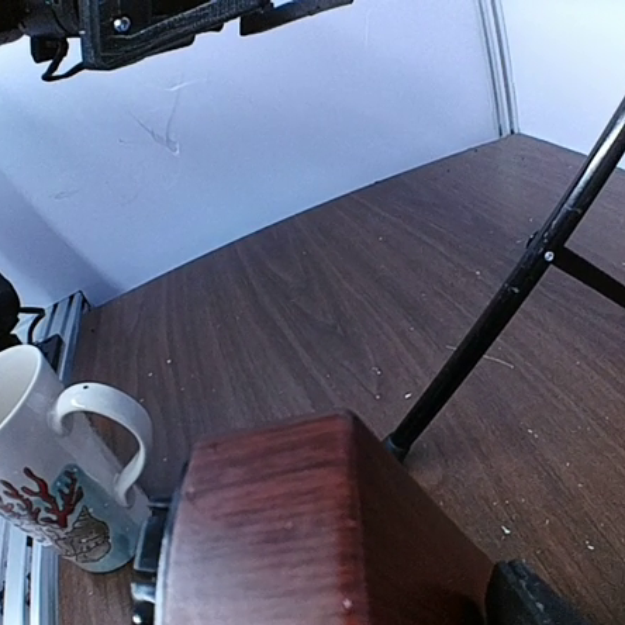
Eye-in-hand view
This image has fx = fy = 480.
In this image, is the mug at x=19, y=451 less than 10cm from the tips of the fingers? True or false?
false
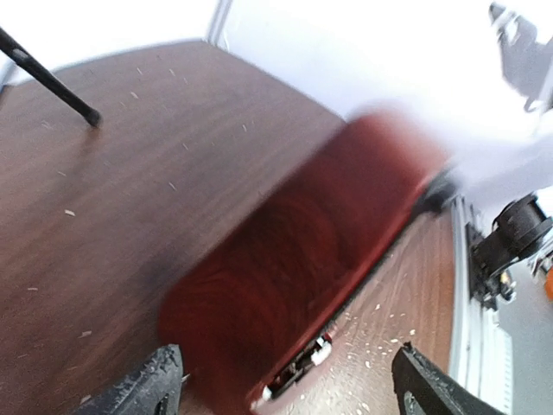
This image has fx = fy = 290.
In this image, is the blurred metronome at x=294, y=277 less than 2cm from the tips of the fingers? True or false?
false
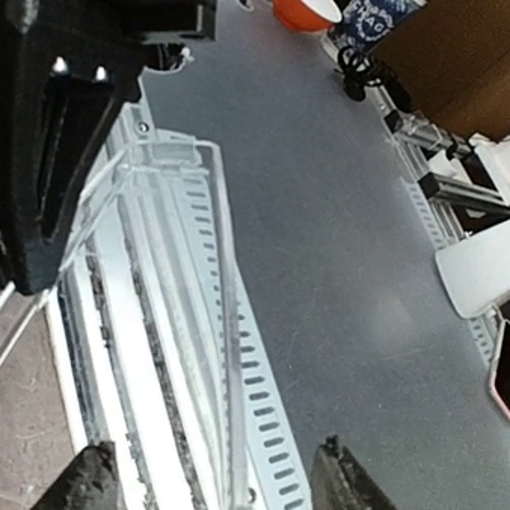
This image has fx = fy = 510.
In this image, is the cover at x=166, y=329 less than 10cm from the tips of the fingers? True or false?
false
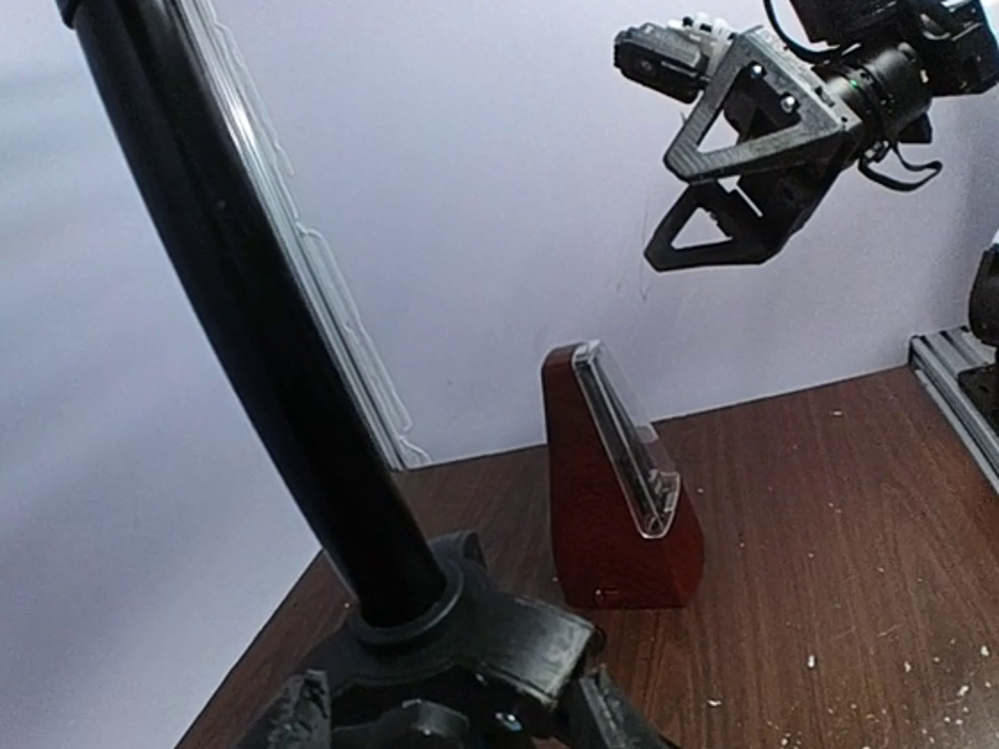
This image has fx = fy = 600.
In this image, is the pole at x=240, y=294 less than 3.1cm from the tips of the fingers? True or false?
false
